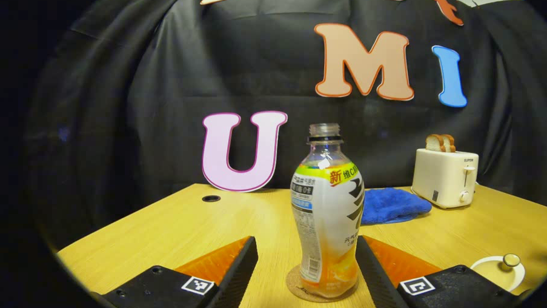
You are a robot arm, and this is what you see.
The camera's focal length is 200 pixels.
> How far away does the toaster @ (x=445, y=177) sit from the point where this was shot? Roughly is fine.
The toaster @ (x=445, y=177) sits 341 millimetres from the camera.
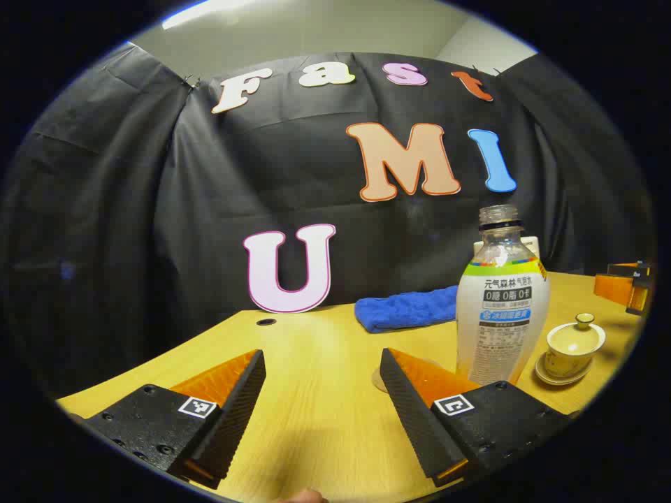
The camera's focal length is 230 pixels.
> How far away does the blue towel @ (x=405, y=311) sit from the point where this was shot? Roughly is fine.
The blue towel @ (x=405, y=311) sits 503 millimetres from the camera.
